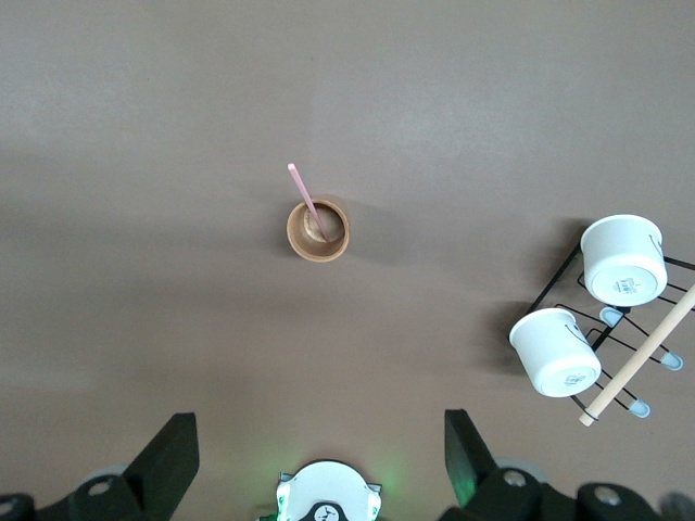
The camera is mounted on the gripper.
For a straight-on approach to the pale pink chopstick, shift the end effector 29 mm left and 69 mm up.
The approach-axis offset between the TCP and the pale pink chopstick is 416 mm.
